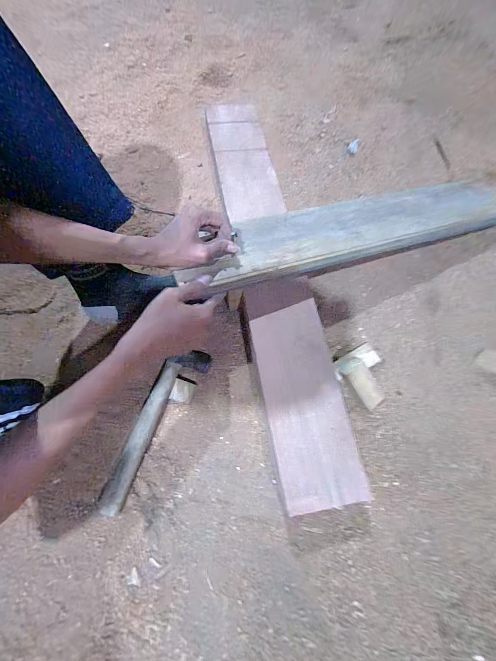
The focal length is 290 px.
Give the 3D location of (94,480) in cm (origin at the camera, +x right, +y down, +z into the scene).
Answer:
(-22.9, 22.3, 43.7)

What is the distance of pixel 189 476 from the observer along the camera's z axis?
44.7cm

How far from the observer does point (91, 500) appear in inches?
16.86

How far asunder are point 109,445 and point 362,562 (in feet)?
1.321

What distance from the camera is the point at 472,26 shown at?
90.1cm

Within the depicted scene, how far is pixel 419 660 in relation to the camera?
14.26 inches

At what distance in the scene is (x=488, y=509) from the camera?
0.428 m

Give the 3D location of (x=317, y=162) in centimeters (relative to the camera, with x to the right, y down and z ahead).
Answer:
(16.5, -40.0, 69.8)

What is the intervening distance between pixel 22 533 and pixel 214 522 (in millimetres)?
267

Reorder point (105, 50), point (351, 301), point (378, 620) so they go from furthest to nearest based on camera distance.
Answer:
point (105, 50) > point (351, 301) > point (378, 620)

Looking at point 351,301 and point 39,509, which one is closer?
point 39,509

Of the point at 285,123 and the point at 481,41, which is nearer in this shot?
the point at 285,123

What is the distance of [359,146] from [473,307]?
459mm

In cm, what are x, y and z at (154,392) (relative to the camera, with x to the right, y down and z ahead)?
(-14.8, 9.8, 46.7)

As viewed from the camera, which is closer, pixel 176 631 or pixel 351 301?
pixel 176 631

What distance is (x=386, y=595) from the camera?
390mm

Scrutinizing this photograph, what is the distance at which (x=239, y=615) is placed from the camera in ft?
1.262

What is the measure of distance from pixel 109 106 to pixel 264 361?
79.4 cm

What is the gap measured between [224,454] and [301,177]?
24.25 inches

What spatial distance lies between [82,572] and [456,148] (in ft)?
3.664

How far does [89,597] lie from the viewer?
390mm

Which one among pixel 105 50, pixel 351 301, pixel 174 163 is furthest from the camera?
pixel 105 50

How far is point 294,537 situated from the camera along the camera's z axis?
0.423m
